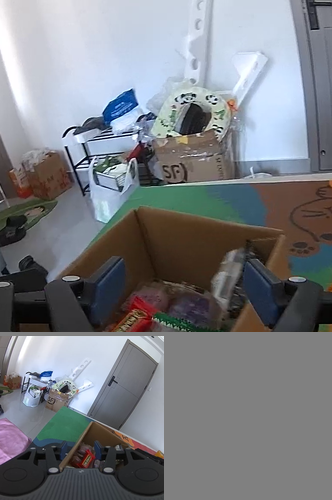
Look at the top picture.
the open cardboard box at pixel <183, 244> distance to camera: 30.1cm.
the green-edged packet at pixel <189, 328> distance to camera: 21.7cm.
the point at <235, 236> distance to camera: 26.2cm.
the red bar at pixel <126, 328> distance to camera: 24.6cm.
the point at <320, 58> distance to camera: 158.2cm.
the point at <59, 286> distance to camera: 8.9cm.
